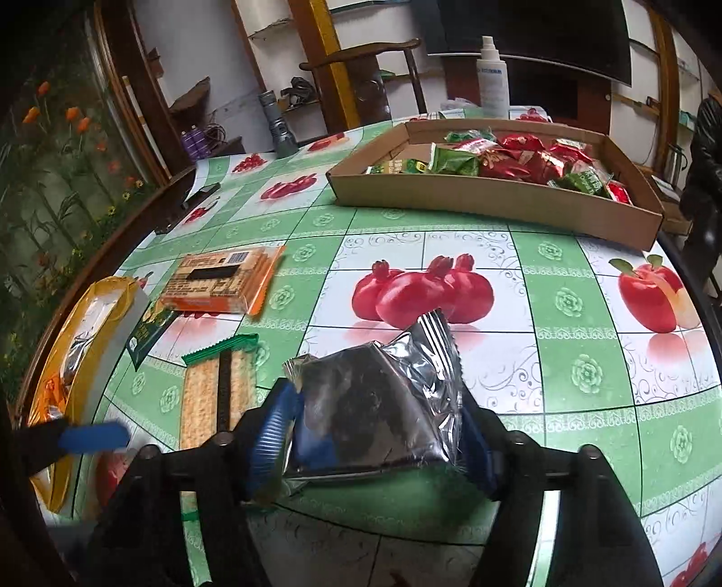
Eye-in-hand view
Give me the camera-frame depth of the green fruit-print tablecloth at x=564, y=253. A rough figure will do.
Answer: About 6 inches.
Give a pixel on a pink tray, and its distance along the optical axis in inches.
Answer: Pink tray not found.
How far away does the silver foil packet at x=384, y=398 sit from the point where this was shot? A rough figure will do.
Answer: About 4 inches.
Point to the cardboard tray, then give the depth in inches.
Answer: x=488, y=198, 7 inches
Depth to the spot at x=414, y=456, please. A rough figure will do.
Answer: About 3 inches.
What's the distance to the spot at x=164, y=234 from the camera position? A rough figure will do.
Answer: About 16 inches.
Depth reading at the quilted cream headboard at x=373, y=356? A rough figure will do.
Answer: Quilted cream headboard not found.
